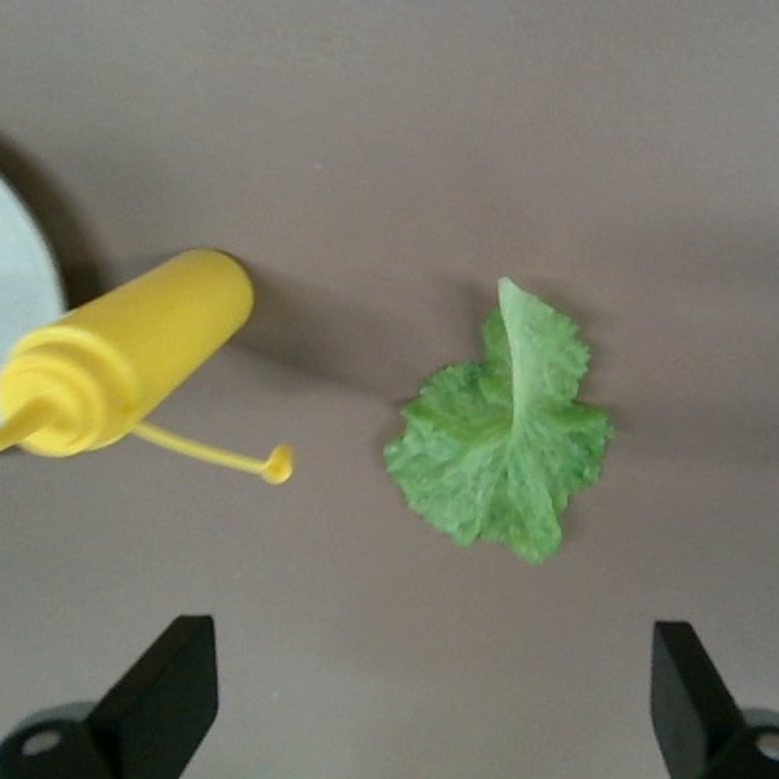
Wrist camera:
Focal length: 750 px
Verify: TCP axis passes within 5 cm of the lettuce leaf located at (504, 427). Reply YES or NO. YES.
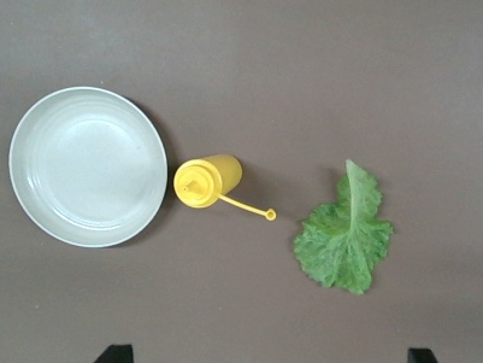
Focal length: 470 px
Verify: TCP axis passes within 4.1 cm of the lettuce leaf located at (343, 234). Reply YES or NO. NO.
